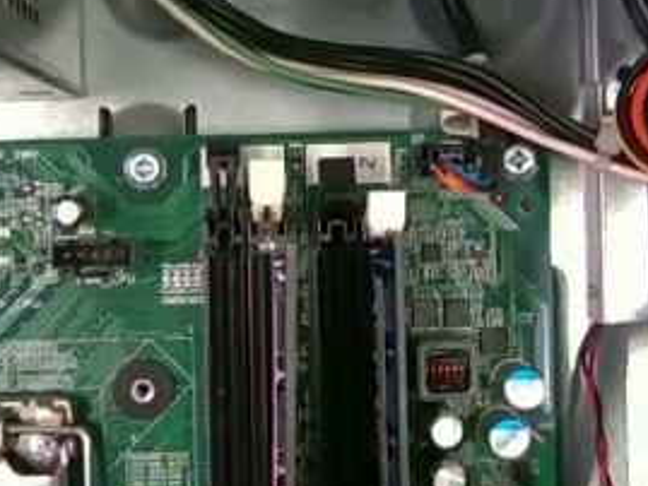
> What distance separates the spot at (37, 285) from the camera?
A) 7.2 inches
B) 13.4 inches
A) 7.2 inches
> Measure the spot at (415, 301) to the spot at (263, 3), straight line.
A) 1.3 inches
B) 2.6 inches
B) 2.6 inches
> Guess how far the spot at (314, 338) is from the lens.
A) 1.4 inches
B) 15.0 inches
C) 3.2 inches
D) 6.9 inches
D) 6.9 inches
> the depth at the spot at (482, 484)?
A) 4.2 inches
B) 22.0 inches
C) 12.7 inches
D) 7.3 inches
D) 7.3 inches
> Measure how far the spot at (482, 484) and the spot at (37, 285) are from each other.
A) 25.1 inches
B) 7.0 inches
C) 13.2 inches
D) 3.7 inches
D) 3.7 inches
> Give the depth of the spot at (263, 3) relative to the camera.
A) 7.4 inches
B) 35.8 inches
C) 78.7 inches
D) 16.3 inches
A) 7.4 inches
